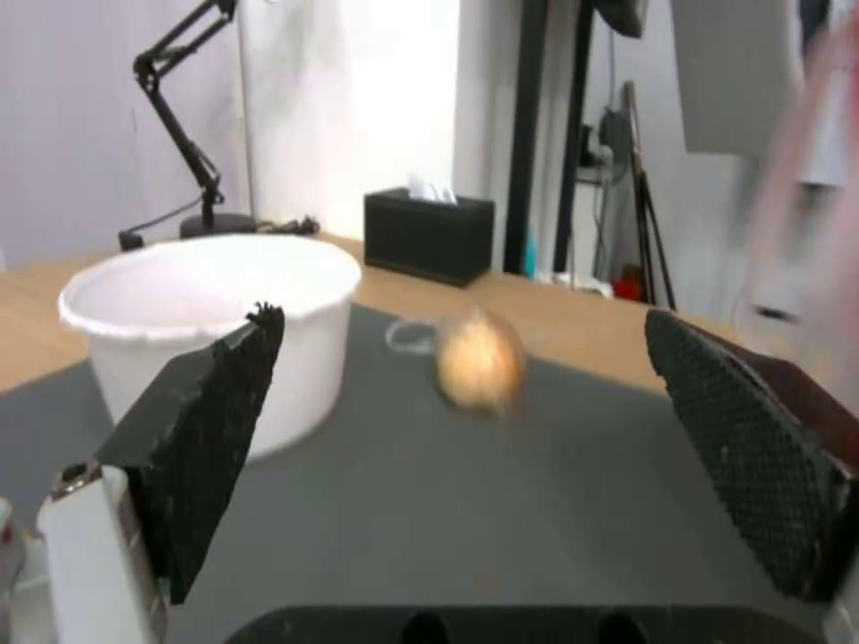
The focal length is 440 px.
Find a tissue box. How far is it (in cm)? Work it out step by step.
Pixel: (430, 240)
Edges: (364, 227), (491, 246)
Size in the image = √((491 - 364)² + (246 - 227)²) = 128 px
Physical size ≈ 22.6 cm
Distance = focal length × physical size / size in the image = 440 × 22.6 / 128 = 77.7 cm
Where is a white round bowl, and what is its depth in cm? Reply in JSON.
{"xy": [157, 302], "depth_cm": 42.1}
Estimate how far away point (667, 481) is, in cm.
34.6
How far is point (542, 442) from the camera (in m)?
0.38
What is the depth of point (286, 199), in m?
1.01
